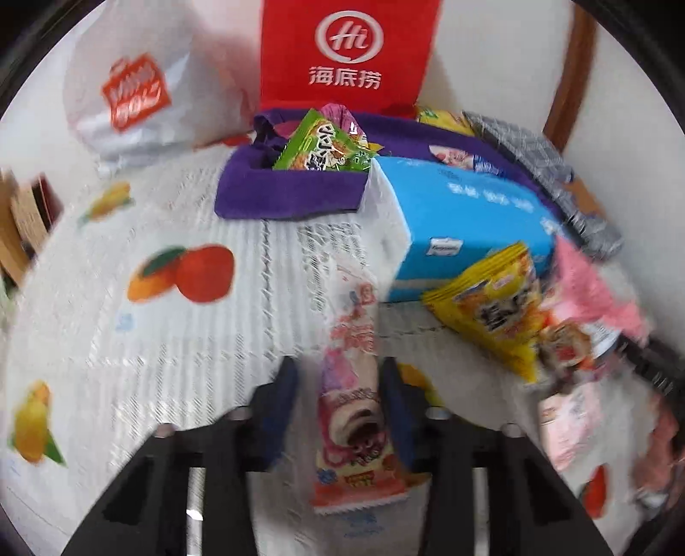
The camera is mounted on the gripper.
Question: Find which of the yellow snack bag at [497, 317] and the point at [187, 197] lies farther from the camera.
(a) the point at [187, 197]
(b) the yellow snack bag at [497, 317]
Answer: a

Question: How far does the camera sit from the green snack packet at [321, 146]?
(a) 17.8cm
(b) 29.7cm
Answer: a

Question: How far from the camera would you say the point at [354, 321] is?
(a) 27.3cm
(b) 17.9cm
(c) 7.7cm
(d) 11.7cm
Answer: d

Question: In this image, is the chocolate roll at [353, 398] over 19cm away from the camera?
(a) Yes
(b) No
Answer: b

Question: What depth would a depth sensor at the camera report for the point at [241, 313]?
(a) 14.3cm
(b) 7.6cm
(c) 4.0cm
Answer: a

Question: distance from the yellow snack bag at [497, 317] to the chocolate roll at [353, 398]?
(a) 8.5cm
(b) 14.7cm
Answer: a

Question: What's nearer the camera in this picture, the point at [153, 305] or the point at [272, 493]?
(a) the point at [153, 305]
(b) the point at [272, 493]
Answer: b

